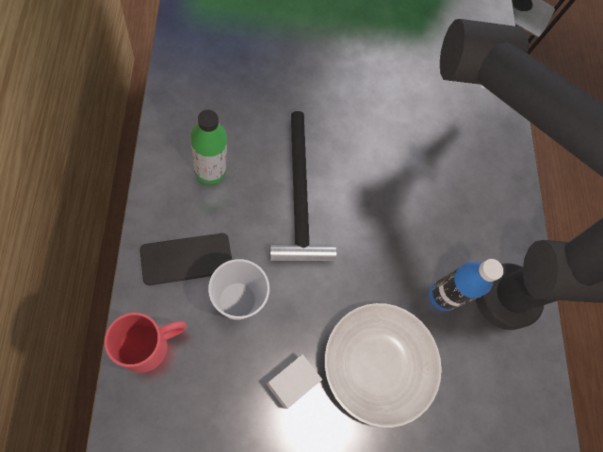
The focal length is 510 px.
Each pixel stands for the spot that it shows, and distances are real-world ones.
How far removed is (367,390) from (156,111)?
2.000ft

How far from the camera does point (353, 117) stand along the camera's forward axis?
987 mm

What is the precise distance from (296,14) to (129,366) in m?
0.762

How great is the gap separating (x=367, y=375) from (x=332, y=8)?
745mm

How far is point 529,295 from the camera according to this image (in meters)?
0.784

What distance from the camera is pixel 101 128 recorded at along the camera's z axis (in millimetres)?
1486

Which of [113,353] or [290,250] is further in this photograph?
[290,250]

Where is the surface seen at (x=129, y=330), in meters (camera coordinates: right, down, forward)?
(-0.263, 0.159, 0.779)

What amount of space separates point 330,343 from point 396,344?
0.401 ft

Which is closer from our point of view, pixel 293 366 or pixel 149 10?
pixel 293 366

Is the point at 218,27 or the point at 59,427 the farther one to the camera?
the point at 59,427

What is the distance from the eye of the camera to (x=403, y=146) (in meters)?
0.981

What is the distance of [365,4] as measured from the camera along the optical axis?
109.2 centimetres

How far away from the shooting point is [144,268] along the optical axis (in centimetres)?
81.7

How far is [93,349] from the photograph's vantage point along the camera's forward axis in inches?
58.43

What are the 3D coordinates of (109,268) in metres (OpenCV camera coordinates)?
(-0.592, 0.132, 1.572)

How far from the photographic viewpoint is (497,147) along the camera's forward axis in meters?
1.012
